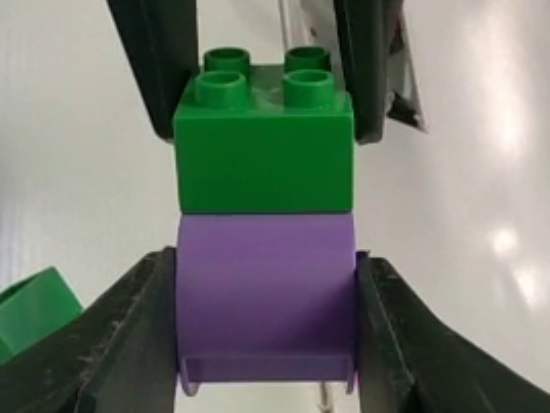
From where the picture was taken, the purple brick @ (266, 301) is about 13.9 cm away.
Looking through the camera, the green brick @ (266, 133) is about 14.0 cm away.
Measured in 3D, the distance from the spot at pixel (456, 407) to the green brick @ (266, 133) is 7.2 cm.
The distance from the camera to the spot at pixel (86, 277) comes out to 33.8 cm.
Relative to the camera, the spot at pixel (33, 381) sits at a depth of 9.0 cm.
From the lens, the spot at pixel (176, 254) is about 14.4 cm away.
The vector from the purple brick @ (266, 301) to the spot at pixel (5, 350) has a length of 15.1 cm.
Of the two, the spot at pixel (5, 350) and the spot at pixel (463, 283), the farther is the spot at pixel (463, 283).
